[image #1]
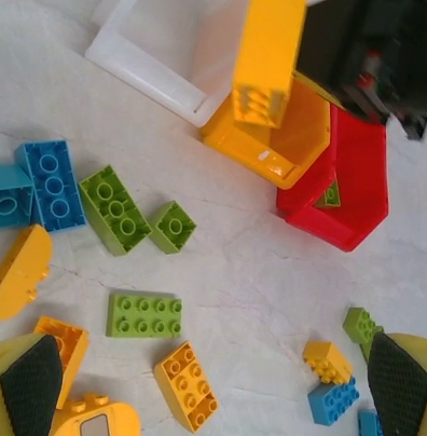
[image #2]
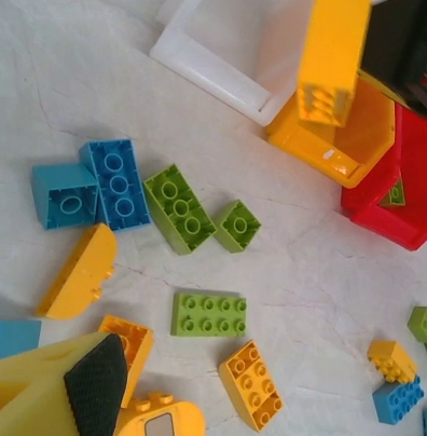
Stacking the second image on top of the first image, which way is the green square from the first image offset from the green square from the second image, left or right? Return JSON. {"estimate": "left"}
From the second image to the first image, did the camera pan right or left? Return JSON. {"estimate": "right"}
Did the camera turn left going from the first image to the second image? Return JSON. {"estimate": "yes"}
